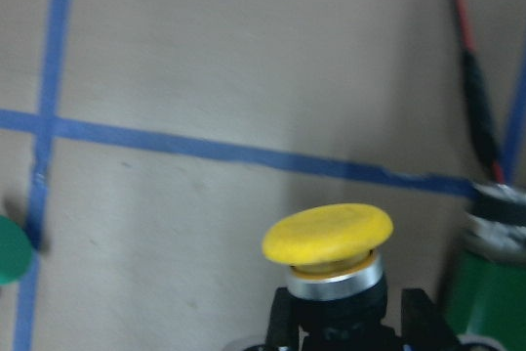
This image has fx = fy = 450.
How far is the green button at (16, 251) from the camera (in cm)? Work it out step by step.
Real size ≈ 2.9 cm
Opposite edges: (16, 224), (16, 280)
Size in the image = 280 - 224 = 56 px
Distance from the camera = focal length × real size / size in the image = 450 × 2.9 / 56 = 23.3 cm
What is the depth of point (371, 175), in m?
0.239
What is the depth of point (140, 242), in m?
0.240
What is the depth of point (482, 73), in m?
0.233
